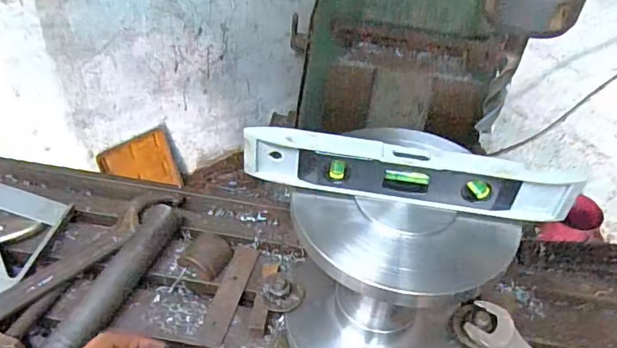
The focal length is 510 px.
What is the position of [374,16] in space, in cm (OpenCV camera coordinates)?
(10.7, -25.5, 83.1)

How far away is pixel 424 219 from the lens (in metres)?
0.369

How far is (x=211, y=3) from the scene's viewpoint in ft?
5.367

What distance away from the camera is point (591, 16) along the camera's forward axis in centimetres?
141.1

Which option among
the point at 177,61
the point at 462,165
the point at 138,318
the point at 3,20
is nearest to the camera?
the point at 462,165

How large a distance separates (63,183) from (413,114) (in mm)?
544

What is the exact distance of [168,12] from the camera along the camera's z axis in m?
1.546

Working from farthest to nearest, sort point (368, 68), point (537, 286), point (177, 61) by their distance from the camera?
point (177, 61), point (368, 68), point (537, 286)

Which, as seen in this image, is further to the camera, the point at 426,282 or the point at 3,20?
the point at 3,20

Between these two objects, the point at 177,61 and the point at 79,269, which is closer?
the point at 79,269

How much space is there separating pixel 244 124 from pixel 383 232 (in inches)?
62.64

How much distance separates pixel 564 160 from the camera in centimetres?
162.3

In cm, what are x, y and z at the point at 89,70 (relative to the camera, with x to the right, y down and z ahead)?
(-62.9, -29.7, 146.6)

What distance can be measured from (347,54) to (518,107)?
1.010 meters

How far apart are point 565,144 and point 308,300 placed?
1396 mm

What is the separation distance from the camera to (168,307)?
18.86 inches

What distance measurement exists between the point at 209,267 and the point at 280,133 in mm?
210

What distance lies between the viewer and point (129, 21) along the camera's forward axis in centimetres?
147.8

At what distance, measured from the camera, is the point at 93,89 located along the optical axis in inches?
58.95

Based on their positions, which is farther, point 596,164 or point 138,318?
point 596,164

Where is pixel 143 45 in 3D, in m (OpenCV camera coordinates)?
(-0.499, -0.387, 1.544)

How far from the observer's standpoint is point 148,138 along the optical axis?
1722 mm

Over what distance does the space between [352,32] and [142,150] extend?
108.8 cm
